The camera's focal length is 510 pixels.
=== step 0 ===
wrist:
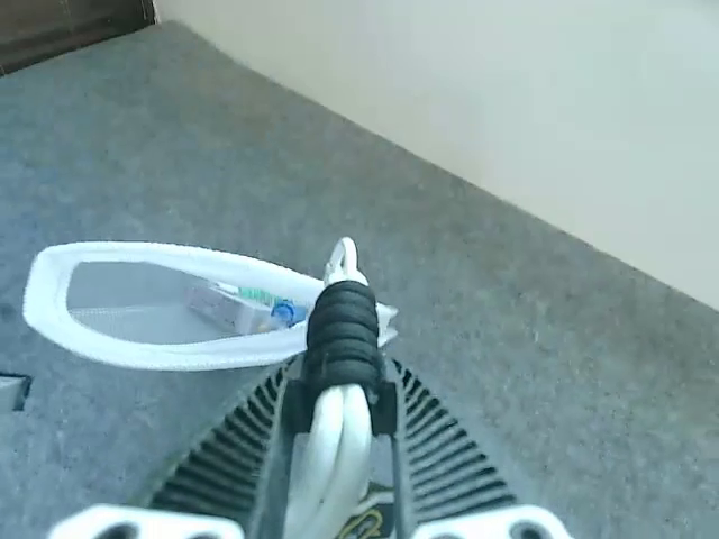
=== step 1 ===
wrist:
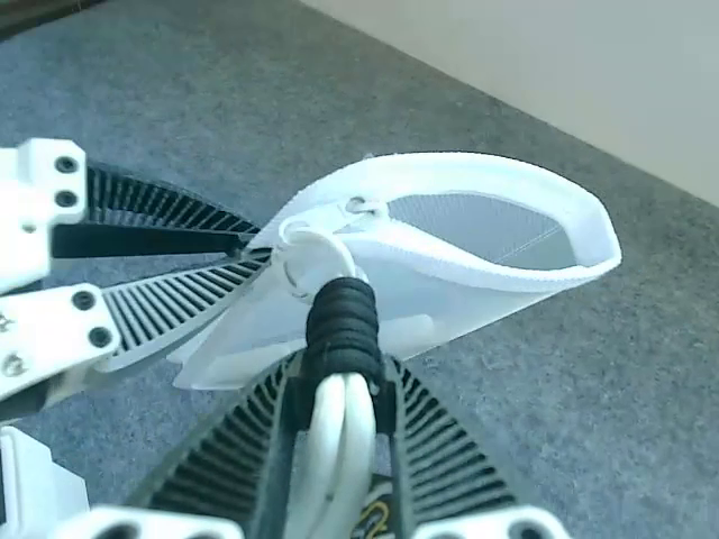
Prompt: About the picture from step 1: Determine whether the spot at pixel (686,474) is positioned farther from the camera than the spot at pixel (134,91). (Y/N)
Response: N

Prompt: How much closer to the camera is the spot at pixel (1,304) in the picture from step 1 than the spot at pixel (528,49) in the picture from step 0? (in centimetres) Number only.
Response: 27.4

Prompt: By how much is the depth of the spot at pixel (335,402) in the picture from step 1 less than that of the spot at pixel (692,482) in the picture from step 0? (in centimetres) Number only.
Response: 21.3

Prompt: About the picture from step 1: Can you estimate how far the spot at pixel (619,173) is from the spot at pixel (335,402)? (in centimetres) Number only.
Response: 45.8

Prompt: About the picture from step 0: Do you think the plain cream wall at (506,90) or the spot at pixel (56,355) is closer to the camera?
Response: spot at pixel (56,355)

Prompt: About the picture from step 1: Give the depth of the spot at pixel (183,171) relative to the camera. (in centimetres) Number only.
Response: 45.3

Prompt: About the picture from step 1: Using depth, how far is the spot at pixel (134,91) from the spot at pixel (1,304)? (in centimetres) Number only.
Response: 47.0

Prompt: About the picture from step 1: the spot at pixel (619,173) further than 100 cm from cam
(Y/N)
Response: N

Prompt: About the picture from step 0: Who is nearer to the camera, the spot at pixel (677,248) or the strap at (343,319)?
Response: strap at (343,319)

